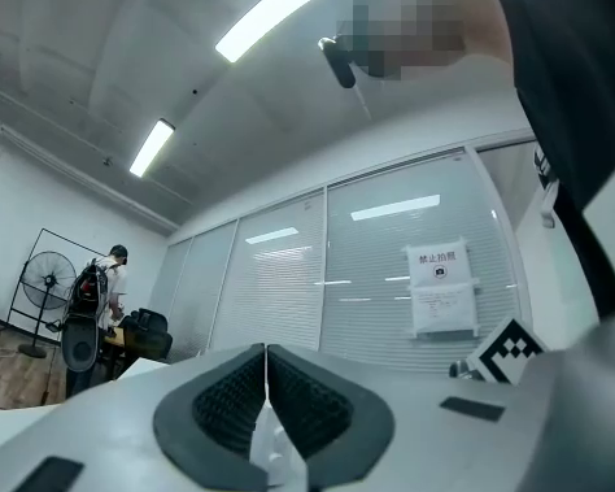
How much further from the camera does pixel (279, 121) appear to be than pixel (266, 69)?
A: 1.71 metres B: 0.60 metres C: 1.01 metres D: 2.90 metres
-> B
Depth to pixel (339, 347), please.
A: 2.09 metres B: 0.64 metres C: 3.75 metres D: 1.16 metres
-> D
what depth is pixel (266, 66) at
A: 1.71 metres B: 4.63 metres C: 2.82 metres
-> A
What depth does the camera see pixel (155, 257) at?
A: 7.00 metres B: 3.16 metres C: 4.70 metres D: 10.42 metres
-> B
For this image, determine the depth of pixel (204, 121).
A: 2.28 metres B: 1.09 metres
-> A
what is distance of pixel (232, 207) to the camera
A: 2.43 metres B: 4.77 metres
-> A
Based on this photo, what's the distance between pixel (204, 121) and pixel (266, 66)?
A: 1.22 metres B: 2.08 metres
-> A
